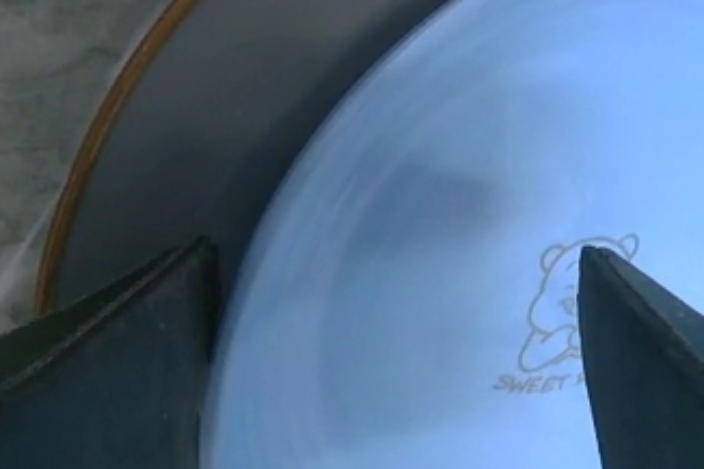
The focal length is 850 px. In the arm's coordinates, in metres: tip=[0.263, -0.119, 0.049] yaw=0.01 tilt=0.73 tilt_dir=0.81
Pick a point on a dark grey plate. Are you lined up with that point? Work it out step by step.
Dark grey plate: at (206, 117)
Spot straight below the gripper: (341, 212)
Offset right in the picture ≈ -0.027 m
Offset up in the picture ≈ 0.026 m
Picture right, in the arm's axes = (cos(yaw), sin(yaw)) = (cos(0.01), sin(0.01)) = (1.000, 0.010)
Picture up, in the arm's axes = (-sin(yaw), cos(yaw)) = (-0.010, 1.000)
Move = offset right × picture right + offset up × picture up = -0.027 × (1.000, 0.010) + 0.026 × (-0.010, 1.000) = (-0.027, 0.026) m
Target = tip + move = (0.263, -0.119) + (-0.027, 0.026) = (0.236, -0.093) m
Distance to move = √((-0.027)² + 0.026²) = 0.037 m
Lined up (within 0.02 m)? 0.037 ≥ 0.02, so no
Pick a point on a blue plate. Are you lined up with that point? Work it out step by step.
Blue plate: at (685, 91)
Spot straight below the gripper: (341, 212)
Offset right in the picture ≈ 0.088 m
Offset up in the picture ≈ 0.012 m
Picture right, in the arm's axes = (cos(yaw), sin(yaw)) = (cos(0.01), sin(0.01)) = (1.000, 0.010)
Picture up, in the arm's axes = (-sin(yaw), cos(yaw)) = (-0.010, 1.000)
Move = offset right × picture right + offset up × picture up = 0.088 × (1.000, 0.010) + 0.012 × (-0.010, 1.000) = (0.088, 0.013) m
Target = tip + move = (0.263, -0.119) + (0.088, 0.013) = (0.351, -0.106) m
Distance to move = √(0.088² + 0.013²) = 0.089 m
Lined up (within 0.02 m)? 0.089 ≥ 0.02, so no
